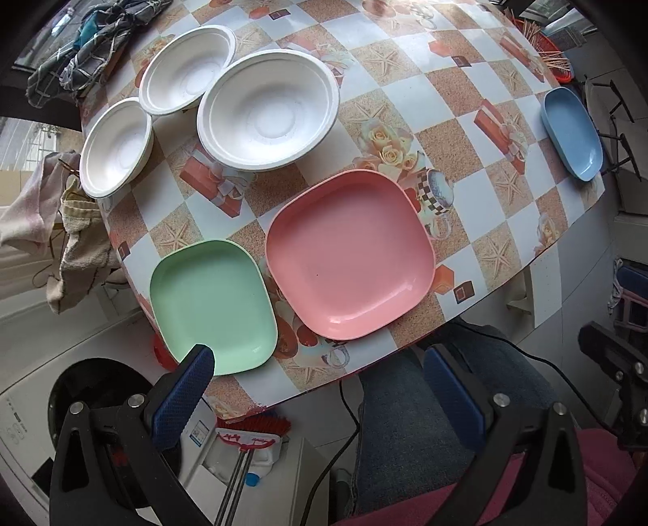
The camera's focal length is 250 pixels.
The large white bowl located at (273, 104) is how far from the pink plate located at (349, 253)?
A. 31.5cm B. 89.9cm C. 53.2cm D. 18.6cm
D

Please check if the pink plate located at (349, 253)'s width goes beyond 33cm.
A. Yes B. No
B

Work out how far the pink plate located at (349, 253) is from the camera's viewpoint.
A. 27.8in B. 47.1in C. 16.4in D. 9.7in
D

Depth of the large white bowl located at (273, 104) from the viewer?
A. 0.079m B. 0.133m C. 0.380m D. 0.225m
D

